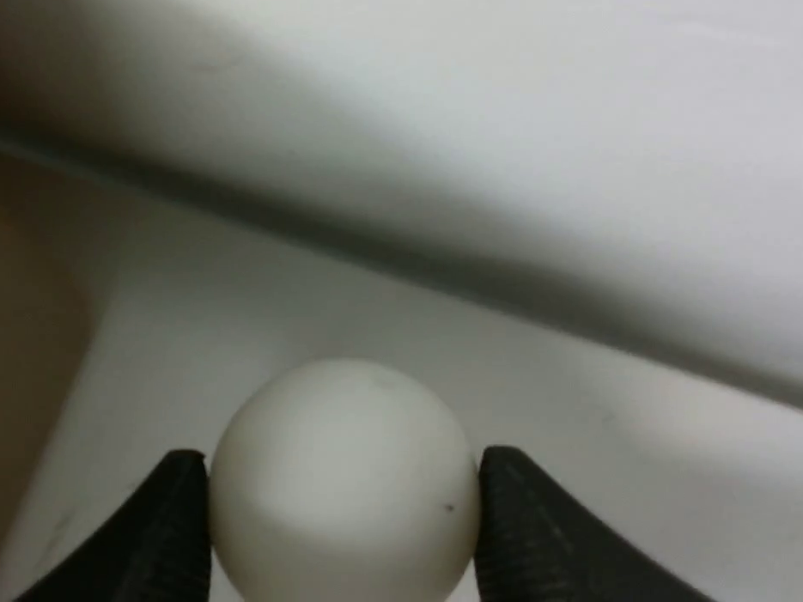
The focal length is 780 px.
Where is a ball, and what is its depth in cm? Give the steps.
Position in the image: (343, 483)
Edges: (209, 480), (477, 480)
Span in pixels = 477 - 209 = 268 px
Physical span ~ 3.6 cm
Distance = focal length * physical span / span in pixels = 780 * 3.6 / 268 = 10.5 cm
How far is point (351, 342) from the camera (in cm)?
15.4
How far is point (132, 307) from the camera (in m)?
0.169
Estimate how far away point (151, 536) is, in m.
0.090
